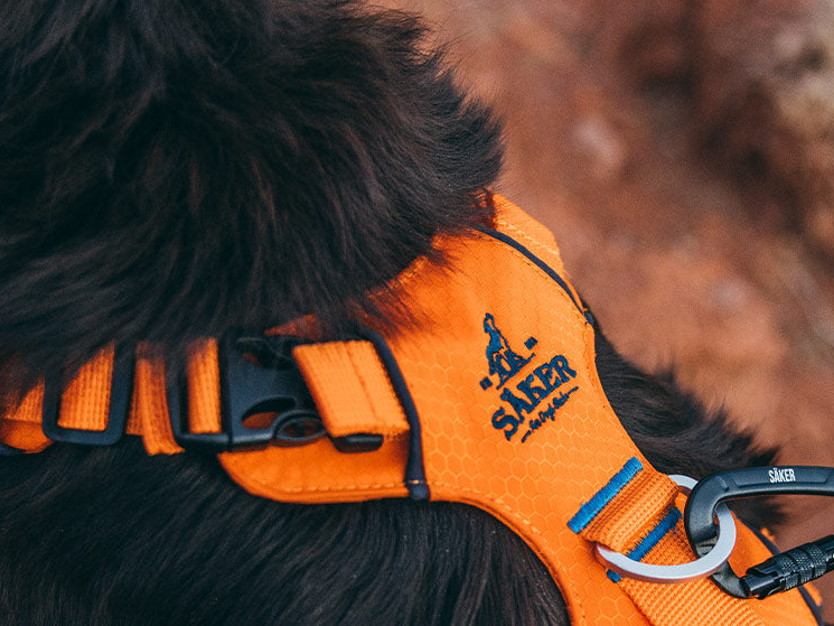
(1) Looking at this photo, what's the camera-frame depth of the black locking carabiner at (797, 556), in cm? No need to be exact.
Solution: around 48 cm
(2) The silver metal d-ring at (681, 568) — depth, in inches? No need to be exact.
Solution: around 18 in
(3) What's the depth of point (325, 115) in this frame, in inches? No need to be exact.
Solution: around 18 in
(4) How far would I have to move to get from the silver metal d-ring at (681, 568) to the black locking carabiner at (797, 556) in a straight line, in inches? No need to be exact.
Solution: around 2 in
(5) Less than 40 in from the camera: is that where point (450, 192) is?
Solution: yes
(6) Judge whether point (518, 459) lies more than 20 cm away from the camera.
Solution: yes
